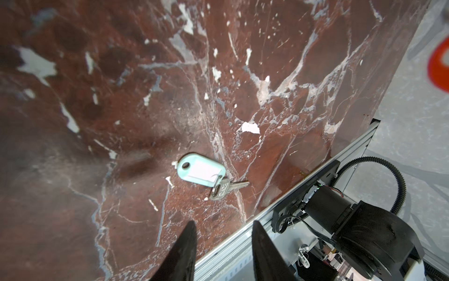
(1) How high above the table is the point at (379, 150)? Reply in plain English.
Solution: Measured up from the table, the point at (379, 150) is at 29 millimetres.
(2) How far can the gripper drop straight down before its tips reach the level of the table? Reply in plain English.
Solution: The fingertips are 51 millimetres off the table.
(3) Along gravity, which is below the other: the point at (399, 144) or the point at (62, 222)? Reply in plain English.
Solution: The one that's lower is the point at (62, 222).
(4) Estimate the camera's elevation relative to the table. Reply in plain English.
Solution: The camera is 96 millimetres above the table.
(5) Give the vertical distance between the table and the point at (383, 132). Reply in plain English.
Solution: Relative to the table, the height of the point at (383, 132) is 17 millimetres.
